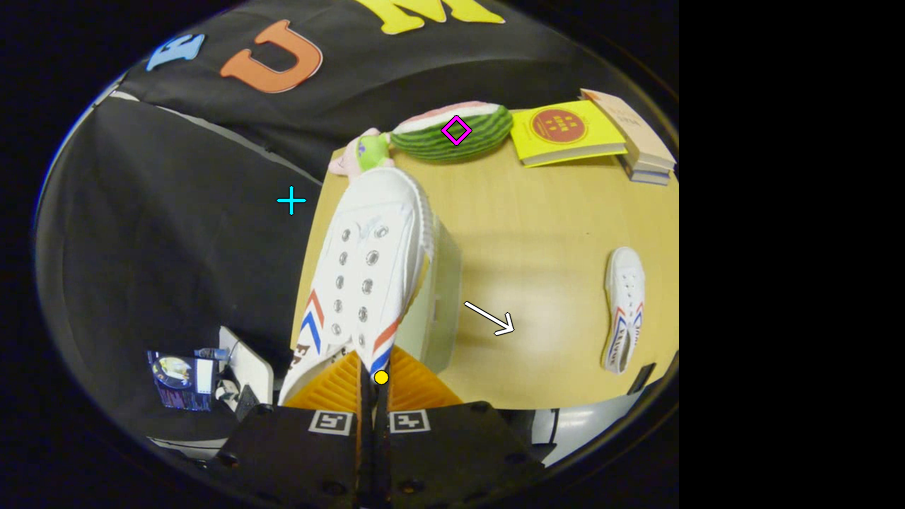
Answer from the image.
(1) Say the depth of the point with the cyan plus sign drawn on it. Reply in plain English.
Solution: Roughly 1041 mm from the viewpoint.
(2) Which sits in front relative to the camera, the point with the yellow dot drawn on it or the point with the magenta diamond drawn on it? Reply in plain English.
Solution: the point with the yellow dot drawn on it
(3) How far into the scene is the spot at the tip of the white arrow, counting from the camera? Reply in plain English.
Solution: The depth is 281 mm.
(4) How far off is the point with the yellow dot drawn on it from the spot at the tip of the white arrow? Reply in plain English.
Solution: I get 329 mm.
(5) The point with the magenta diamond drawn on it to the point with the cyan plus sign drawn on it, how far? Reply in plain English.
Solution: Approximately 831 mm.
